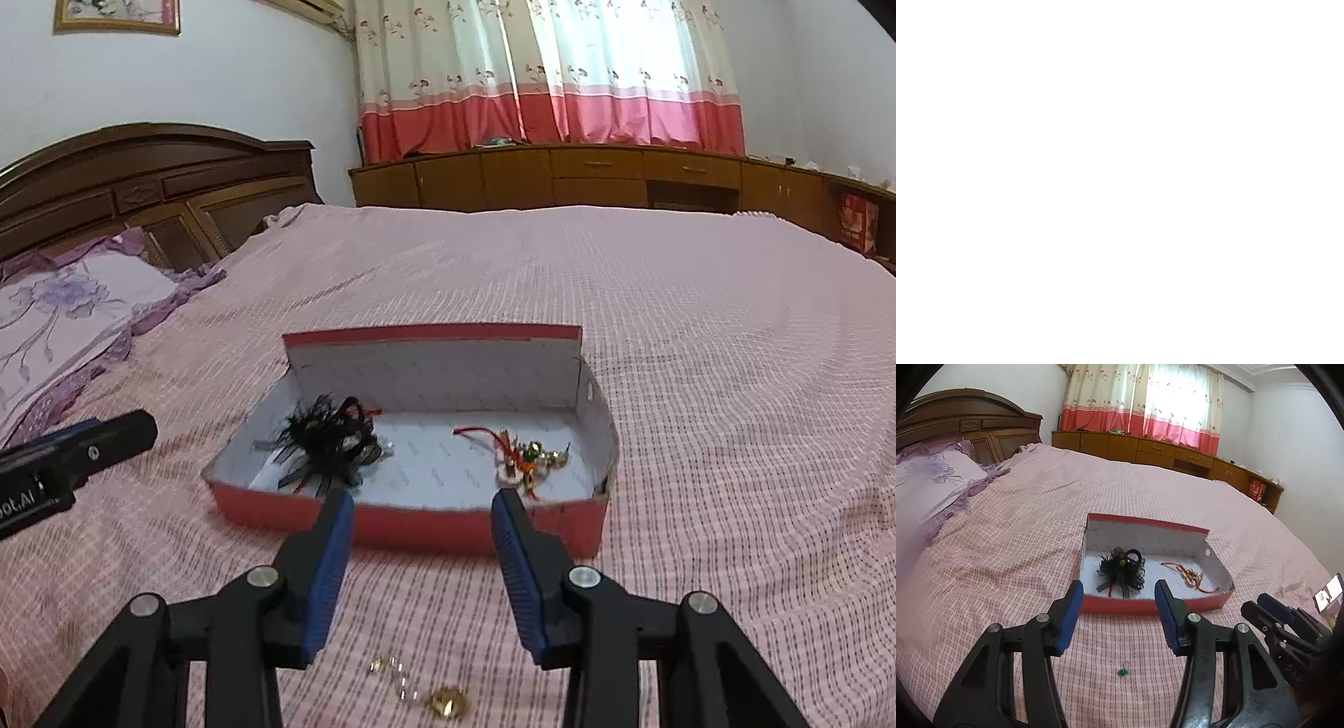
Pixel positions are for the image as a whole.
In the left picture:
[request] At what distance from the camera does the red cardboard box at <419, 523> appear? (in centimetres) Number only.
[reply] 21.9
[request] What distance separates the red-corded gold trinket at <523, 459> from the camera? (in centimetres) Number only.
[reply] 29.5
[request] Let me know the depth of the black frilly hair ornament at <331, 443>. (in centimetres) Number only.
[reply] 29.1
[request] Distance of the spot at pixel <502, 157> from the lens? (in centimetres) Number only.
[reply] 202.4
[request] Which is farther from the spot the photo was taken from, the dark wooden headboard at <116, 191> or the spot at pixel <672, 550>?
[reply] dark wooden headboard at <116, 191>
[request] Let me know the depth of the spot at pixel <647, 193>. (in centimetres) Number only.
[reply] 191.7
